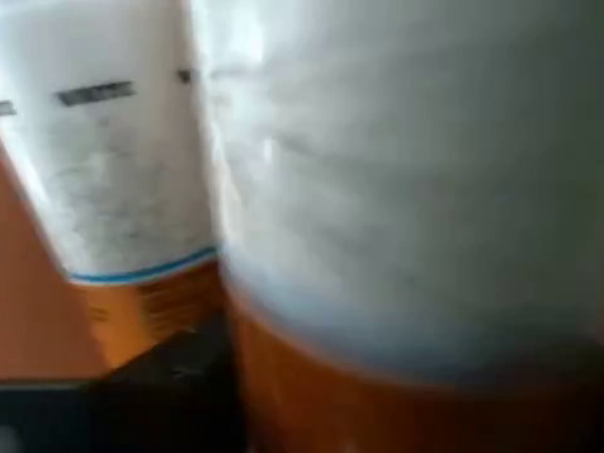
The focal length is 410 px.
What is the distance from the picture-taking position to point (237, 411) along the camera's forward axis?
0.072m

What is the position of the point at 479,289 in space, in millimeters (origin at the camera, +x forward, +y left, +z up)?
(72, -32, -12)

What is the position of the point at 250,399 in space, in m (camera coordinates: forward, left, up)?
(0.080, 0.010, -0.033)

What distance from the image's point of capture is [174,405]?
2.02 inches

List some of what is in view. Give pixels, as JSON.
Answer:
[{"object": "orange-and-white sealant cartridge", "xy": [434, 253]}]

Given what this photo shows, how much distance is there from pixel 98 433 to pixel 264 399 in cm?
3.9

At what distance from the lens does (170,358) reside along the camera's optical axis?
6.5 centimetres

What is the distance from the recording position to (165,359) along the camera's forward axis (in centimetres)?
6.4

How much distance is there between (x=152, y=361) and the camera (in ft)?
0.211

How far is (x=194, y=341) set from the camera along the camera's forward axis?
70 mm

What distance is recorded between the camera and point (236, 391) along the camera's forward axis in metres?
0.071

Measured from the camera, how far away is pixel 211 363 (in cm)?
6.3
